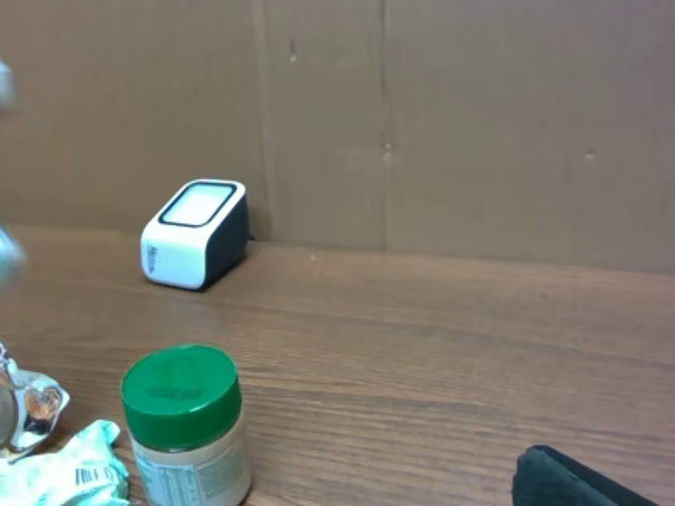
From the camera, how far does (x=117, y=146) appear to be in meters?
0.730

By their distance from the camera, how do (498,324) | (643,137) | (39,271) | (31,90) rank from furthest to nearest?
(31,90)
(39,271)
(643,137)
(498,324)

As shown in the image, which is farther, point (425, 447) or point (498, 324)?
point (498, 324)

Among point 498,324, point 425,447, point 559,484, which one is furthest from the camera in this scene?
point 498,324

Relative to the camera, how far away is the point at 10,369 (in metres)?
0.384

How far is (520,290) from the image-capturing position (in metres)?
0.558

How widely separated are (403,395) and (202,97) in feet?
1.444

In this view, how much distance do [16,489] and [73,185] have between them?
1.919ft

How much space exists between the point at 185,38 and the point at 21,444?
488 millimetres

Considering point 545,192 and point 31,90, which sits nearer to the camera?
point 545,192

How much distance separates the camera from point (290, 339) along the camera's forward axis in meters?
0.487

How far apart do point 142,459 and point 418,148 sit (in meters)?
0.437

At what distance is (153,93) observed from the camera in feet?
2.236

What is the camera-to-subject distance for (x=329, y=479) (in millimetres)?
338

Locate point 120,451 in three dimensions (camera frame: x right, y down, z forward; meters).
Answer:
(-0.149, 0.137, 0.358)

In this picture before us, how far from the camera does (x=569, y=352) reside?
0.460 meters

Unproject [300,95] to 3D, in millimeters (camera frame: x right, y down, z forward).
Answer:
(-43, -177, 624)

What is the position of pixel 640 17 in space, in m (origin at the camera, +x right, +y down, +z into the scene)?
(0.254, -0.200, 0.515)

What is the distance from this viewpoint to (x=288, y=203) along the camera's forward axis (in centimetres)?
67.8

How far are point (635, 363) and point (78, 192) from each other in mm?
722

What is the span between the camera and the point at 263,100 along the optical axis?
638 mm

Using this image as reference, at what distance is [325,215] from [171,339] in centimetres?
25.7

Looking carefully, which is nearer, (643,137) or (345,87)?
(643,137)
